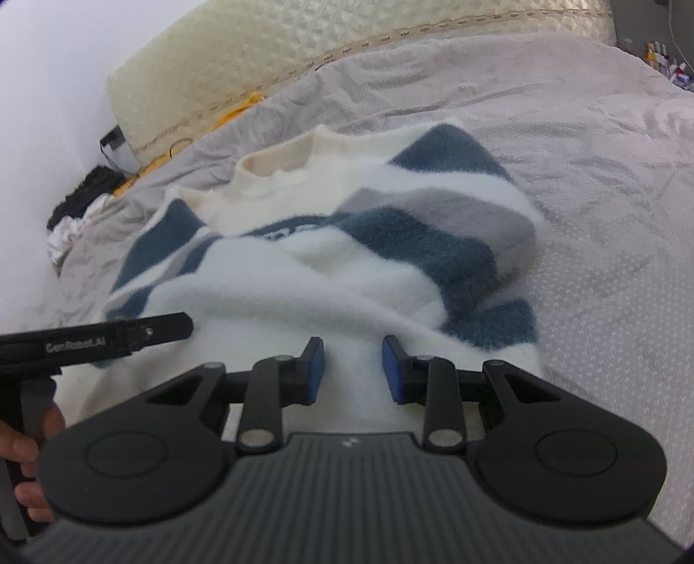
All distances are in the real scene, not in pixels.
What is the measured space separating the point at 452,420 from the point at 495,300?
0.125 metres

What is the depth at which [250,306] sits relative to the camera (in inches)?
6.54

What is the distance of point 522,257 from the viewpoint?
7.13 inches

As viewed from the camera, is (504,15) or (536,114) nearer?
(536,114)

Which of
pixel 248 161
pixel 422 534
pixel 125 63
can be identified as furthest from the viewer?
pixel 125 63

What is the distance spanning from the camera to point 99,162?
1150 mm

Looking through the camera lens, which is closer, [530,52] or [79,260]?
[530,52]

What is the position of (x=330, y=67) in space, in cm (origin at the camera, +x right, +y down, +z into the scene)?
(-4.7, -43.5, 58.1)

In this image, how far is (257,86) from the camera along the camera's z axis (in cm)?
87.2

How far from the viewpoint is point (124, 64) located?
801 millimetres

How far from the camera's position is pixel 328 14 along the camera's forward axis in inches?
28.52

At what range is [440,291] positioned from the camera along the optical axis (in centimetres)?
16.9

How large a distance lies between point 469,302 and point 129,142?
1.391 metres

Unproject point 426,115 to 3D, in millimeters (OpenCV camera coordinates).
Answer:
(129, -276, 507)

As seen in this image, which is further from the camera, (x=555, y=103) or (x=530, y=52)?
(x=530, y=52)

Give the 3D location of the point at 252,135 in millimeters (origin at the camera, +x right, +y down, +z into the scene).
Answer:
(-224, -307, 647)

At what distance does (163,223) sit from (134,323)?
11.36 inches

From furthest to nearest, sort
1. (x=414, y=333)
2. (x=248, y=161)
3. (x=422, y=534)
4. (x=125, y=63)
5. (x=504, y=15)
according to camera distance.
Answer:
(x=125, y=63)
(x=504, y=15)
(x=248, y=161)
(x=414, y=333)
(x=422, y=534)

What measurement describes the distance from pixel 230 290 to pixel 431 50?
63.5 centimetres

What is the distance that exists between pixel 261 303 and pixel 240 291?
17mm

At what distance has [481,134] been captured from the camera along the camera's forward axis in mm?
386

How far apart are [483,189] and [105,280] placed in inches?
26.31

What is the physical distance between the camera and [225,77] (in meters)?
0.856
